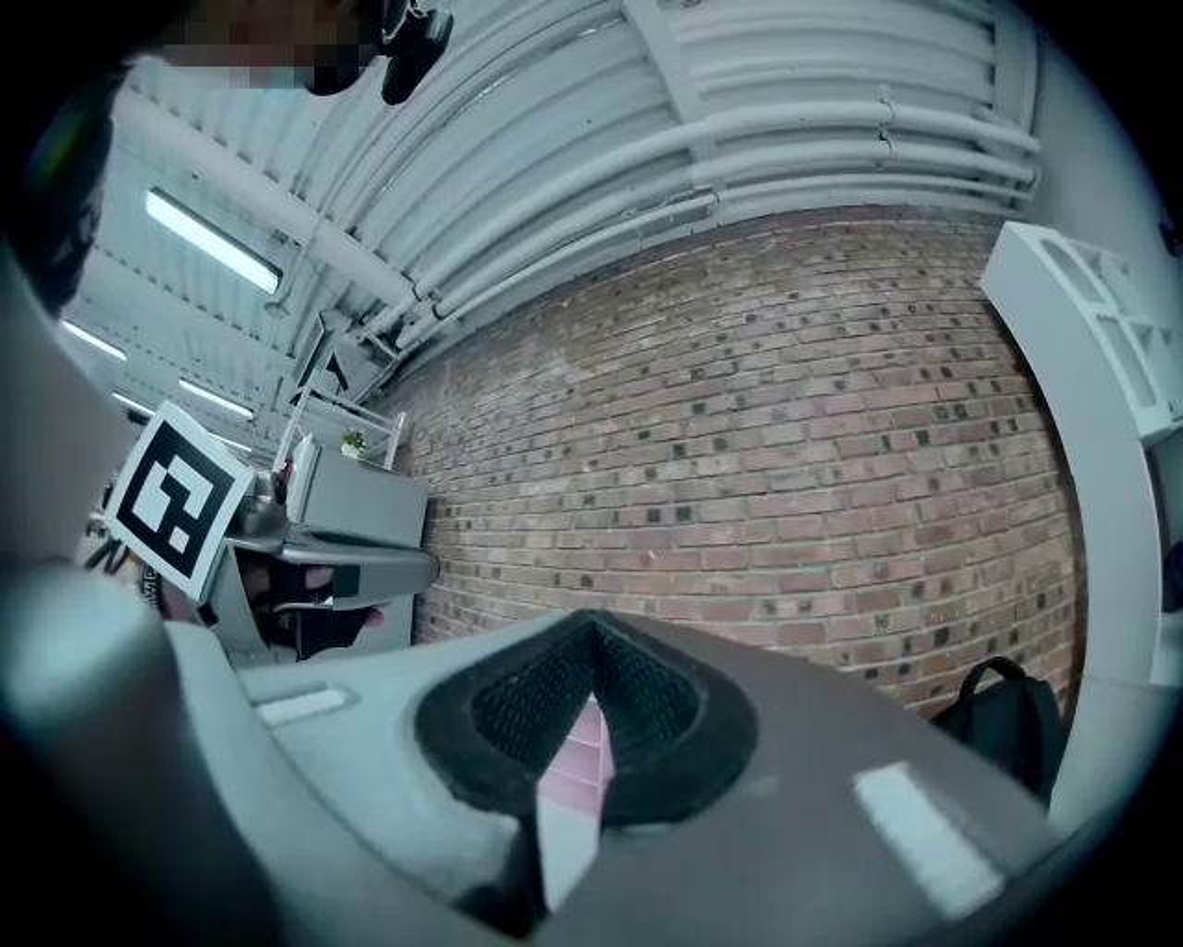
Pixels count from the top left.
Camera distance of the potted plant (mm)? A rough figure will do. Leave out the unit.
945
